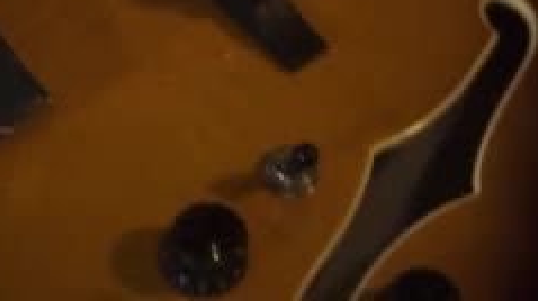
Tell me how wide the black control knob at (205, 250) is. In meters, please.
Roughly 0.025 meters.
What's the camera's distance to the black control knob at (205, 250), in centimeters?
About 50.6 centimeters.
